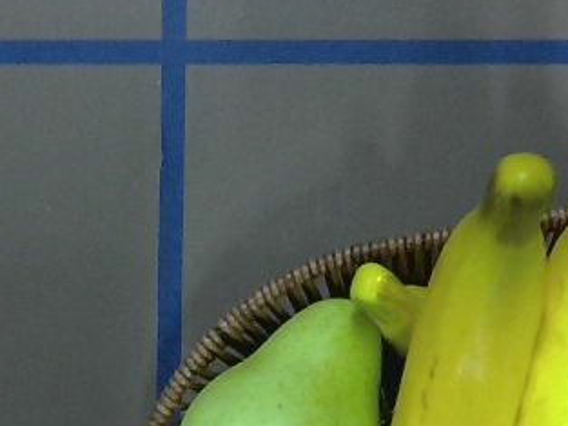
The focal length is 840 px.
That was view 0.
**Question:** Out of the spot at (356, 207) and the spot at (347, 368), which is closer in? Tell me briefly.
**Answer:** The spot at (347, 368), I think.

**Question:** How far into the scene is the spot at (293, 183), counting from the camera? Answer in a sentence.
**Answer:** It's roughly 34.3 cm from the lens.

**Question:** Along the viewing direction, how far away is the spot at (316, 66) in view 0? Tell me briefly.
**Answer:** Roughly 34.6 cm.

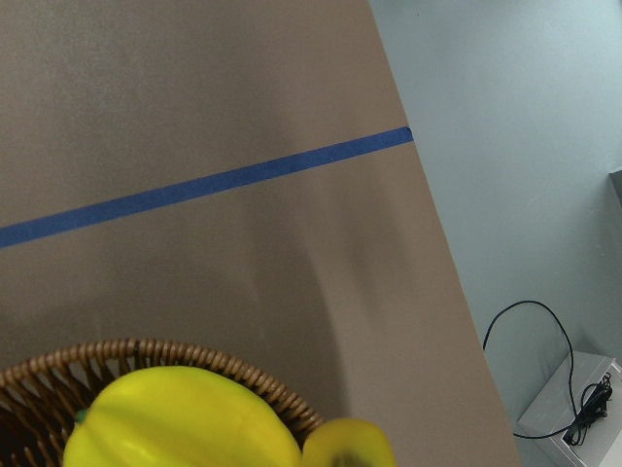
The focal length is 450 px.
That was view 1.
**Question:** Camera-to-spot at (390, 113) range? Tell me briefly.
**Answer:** Roughly 28.0 cm from the viewpoint.

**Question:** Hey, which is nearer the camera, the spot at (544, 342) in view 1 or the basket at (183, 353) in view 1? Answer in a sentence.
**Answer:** The basket at (183, 353) in view 1 sits closer.

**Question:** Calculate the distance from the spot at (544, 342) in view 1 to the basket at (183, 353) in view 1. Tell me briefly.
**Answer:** approx 129.7 cm

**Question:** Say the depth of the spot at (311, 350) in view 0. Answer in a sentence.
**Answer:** The depth is 27.9 cm.

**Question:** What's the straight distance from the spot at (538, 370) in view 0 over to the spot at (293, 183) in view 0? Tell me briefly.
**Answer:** roughly 13.6 cm

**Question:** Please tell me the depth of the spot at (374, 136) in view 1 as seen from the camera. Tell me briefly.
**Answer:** 27.6 cm.

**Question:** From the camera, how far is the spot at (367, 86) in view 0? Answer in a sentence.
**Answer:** The depth is 34.6 cm.

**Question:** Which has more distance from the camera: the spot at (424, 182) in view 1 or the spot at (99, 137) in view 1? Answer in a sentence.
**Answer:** The spot at (424, 182) in view 1 is the farther one.

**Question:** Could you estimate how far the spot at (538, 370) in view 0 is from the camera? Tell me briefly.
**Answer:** Maybe 24.3 cm.

